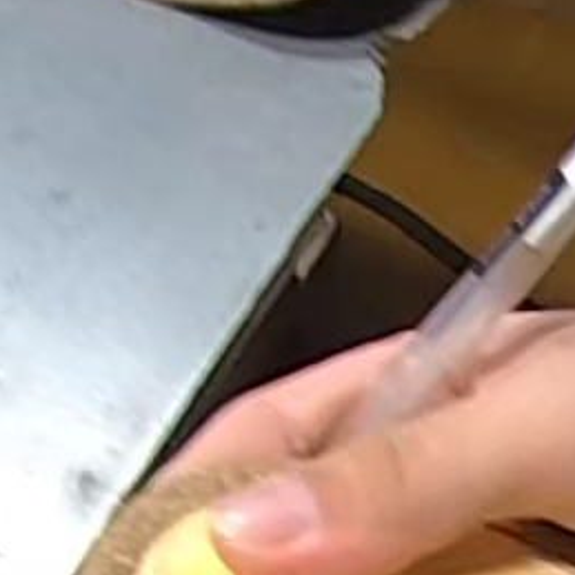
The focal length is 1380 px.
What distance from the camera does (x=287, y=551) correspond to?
0.651ft

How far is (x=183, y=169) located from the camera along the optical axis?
458 millimetres

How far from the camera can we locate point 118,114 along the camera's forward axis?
474mm

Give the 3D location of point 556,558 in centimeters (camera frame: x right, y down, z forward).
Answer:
(4.3, 4.3, 21.8)

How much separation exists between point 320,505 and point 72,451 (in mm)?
196

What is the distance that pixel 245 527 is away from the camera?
0.200 meters

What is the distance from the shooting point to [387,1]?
50.0 cm

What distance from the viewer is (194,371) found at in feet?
1.320

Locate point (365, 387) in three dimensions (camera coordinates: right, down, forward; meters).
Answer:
(0.013, 0.017, 0.237)

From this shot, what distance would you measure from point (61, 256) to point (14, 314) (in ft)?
0.085

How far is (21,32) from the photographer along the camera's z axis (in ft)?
1.622

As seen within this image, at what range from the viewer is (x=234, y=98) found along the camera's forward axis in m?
0.482

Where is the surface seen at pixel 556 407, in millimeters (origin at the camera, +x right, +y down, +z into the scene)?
(40, 18, 204)

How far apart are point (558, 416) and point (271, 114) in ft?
0.949

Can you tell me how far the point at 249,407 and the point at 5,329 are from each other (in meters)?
0.191

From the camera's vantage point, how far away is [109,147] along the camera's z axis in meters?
0.461
